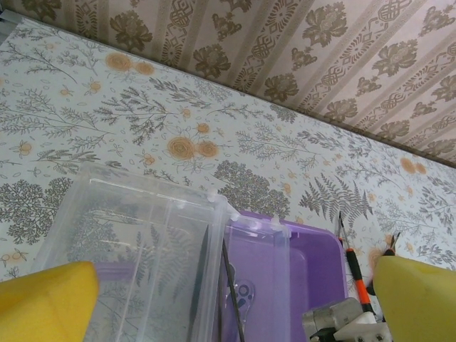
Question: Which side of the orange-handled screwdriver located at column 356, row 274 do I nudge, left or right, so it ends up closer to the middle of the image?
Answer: Right

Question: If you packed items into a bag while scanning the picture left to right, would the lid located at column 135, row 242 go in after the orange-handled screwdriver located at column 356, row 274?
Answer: No

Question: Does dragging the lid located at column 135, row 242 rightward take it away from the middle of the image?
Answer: No

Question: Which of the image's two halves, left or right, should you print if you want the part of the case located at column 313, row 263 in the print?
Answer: Right

